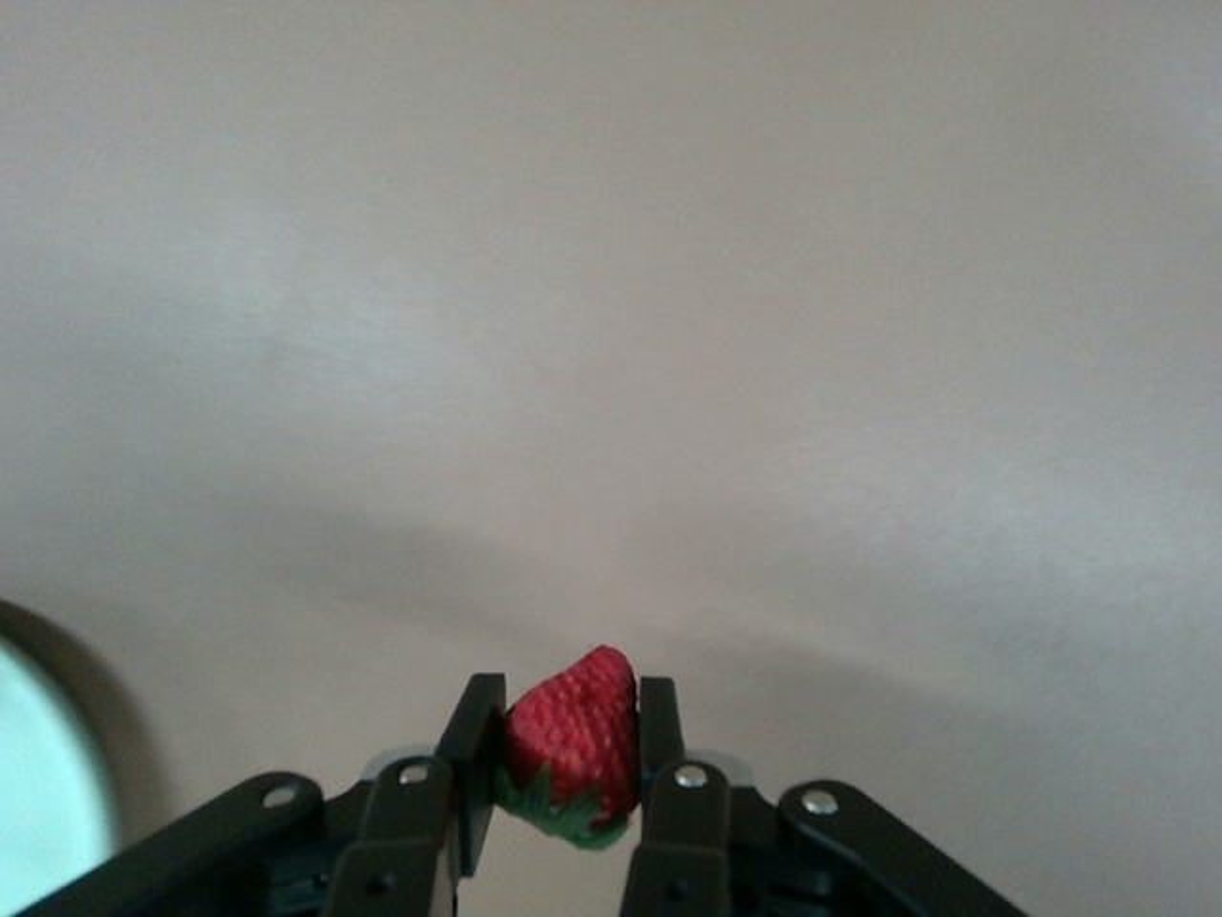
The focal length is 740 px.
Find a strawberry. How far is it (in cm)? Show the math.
Location: (569, 763)
Edges: (568, 669), (568, 839)
Size in the image = 839 - 669 = 170 px
Real size ≈ 3.1 cm
Distance from the camera = focal length × real size / size in the image = 740 × 3.1 / 170 = 13.5 cm
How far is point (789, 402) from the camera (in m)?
0.27
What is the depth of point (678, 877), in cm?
8.8
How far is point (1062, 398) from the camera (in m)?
0.27
